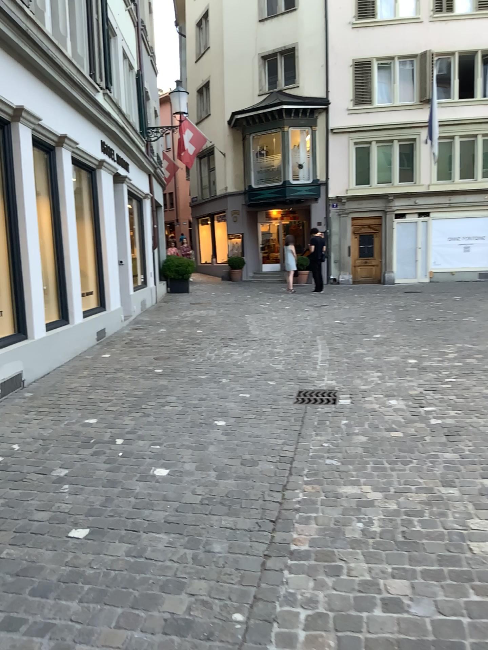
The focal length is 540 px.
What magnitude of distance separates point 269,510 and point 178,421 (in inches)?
59.5

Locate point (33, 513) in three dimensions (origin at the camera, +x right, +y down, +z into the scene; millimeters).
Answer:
(-1049, 976, 2707)

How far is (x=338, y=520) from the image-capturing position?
2.60m

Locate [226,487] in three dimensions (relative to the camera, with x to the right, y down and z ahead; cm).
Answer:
(-9, 93, 298)

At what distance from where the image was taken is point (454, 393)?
447 centimetres

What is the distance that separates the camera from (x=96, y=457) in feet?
11.1

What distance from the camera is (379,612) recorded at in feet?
6.33

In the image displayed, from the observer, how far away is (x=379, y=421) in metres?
3.98

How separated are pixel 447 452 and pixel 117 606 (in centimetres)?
218

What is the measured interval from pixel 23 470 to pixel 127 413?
3.69 feet

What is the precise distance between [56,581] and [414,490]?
5.89 feet

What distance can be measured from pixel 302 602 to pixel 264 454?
1450 mm

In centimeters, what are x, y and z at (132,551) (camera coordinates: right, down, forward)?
(-48, 101, 235)

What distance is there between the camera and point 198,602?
2029mm

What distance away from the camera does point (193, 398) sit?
4672 millimetres

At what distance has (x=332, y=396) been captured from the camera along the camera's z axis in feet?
15.2

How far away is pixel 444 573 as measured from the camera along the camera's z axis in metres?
2.13
